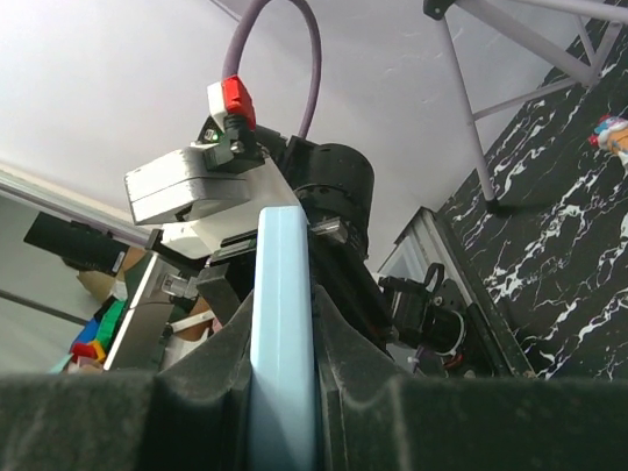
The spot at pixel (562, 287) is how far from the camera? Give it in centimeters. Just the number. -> 52.9
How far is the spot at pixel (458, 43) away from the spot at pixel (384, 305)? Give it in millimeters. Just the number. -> 610
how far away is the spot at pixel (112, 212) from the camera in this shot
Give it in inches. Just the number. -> 34.1
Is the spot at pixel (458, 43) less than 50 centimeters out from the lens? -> Nope
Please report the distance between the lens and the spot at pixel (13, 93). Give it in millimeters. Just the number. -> 750
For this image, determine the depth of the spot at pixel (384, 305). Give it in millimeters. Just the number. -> 247
